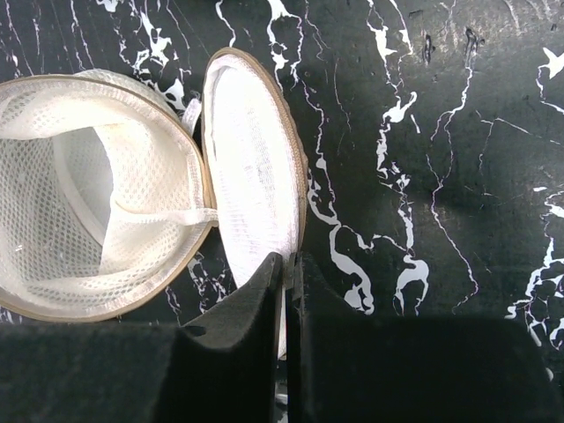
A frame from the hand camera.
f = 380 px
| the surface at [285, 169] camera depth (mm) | 142 |
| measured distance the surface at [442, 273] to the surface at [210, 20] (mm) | 220 |
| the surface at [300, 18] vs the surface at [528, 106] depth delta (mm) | 42 |
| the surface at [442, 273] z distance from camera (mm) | 228 |
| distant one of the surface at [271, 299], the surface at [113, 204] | surface at [113, 204] |
